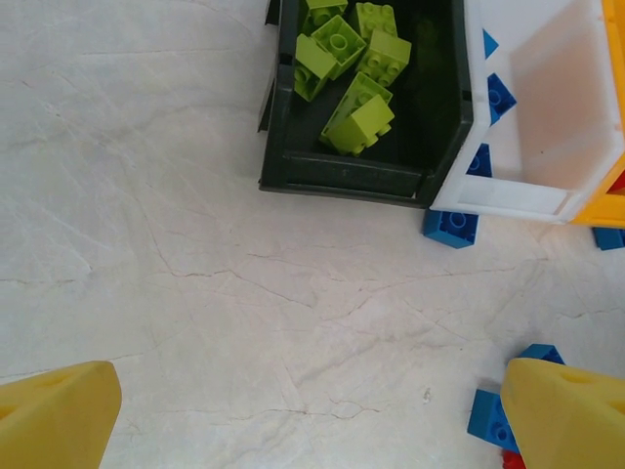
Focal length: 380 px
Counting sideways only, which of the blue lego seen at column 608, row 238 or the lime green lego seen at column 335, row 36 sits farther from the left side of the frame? the blue lego
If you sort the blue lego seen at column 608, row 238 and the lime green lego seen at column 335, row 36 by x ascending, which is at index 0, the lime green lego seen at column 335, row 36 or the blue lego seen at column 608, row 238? the lime green lego
